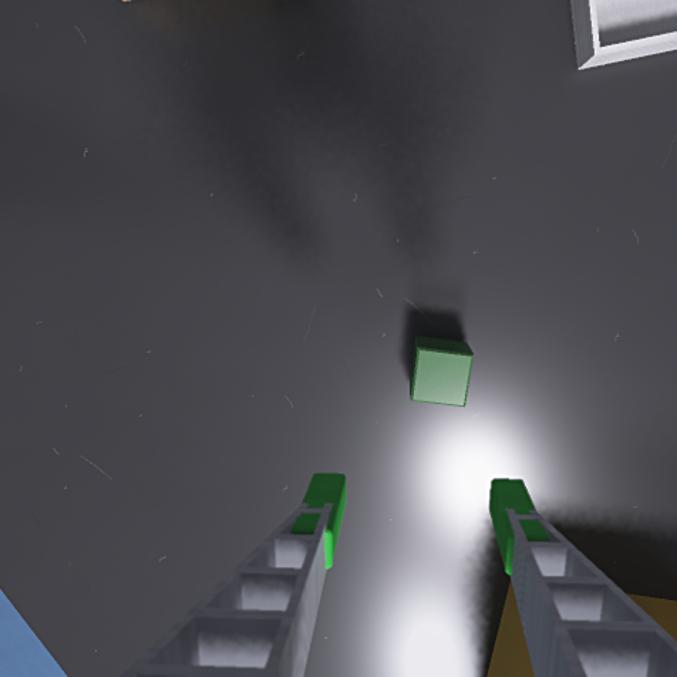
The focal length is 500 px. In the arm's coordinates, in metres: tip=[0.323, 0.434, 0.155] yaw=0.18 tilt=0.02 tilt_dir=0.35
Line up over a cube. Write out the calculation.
Cube: pixel (440, 371)
Where the gripper would land: (411, 398)
Offset right in the image ≈ 0.012 m
Offset up in the image ≈ 0.012 m
Image right, in the arm's axes = (cos(yaw), sin(yaw)) = (cos(0.18), sin(0.18)) = (0.984, 0.179)
Image up, in the arm's axes = (-sin(yaw), cos(yaw)) = (-0.179, 0.984)
Move = offset right · image right + offset up · image up = 0.012 · (0.984, 0.179) + 0.012 · (-0.179, 0.984) = (0.010, 0.014) m
Target = tip + move = (0.323, 0.434) + (0.010, 0.014) = (0.333, 0.448) m
Distance to move = √(0.010² + 0.014²) = 0.017 m
Lined up to begin with (within 0.02 m)? 0.017 < 0.02, so yes
